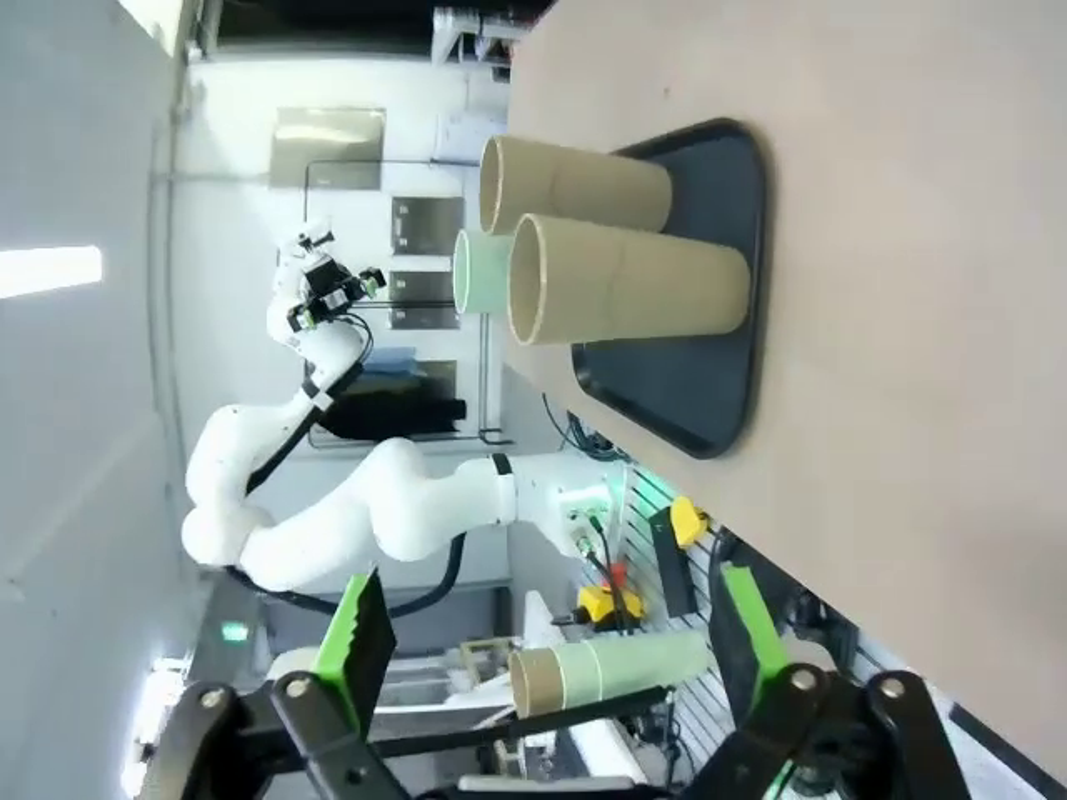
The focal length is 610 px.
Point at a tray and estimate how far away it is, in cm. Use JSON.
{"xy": [687, 387], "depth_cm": 49.5}
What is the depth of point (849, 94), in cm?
29.2
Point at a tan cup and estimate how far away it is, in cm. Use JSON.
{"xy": [587, 282], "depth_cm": 36.0}
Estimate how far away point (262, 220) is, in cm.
384.8
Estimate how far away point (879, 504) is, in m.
0.30
